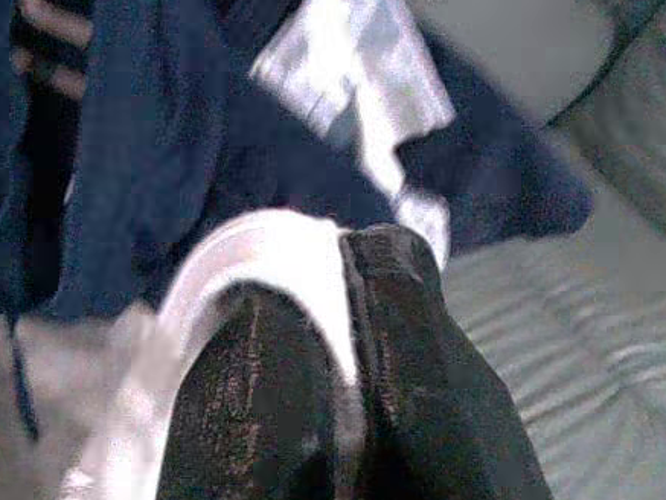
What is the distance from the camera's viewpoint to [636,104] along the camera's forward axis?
0.889 m

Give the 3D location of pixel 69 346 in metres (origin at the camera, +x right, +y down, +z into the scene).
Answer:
(-0.416, 0.153, 0.946)

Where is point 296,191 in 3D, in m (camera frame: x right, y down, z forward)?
(-0.022, -0.034, 0.355)

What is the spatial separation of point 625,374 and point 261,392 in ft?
2.184

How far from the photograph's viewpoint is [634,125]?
888 millimetres

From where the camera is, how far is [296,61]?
0.371 m

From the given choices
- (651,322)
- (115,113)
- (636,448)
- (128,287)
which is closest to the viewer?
(115,113)

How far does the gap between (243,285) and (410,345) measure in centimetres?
2.1

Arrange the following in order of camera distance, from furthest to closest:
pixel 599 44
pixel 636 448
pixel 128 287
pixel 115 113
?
pixel 599 44 > pixel 636 448 > pixel 128 287 > pixel 115 113

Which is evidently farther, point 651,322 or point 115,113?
point 651,322

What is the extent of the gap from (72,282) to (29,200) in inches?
2.71

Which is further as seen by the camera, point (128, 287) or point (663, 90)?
point (663, 90)

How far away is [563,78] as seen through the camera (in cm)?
89.3

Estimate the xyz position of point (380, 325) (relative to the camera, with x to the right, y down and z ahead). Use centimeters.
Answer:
(0.5, 0.8, 7.1)

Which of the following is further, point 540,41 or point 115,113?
point 540,41

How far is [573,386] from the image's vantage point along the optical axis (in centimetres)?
60.6

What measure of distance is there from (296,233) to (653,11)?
3.357 ft

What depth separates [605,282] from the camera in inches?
28.97

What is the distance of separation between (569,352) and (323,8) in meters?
0.442

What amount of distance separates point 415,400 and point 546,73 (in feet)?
2.953

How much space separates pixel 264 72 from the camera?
1.206 ft

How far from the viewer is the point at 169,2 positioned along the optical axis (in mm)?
306

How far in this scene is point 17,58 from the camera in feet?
1.105
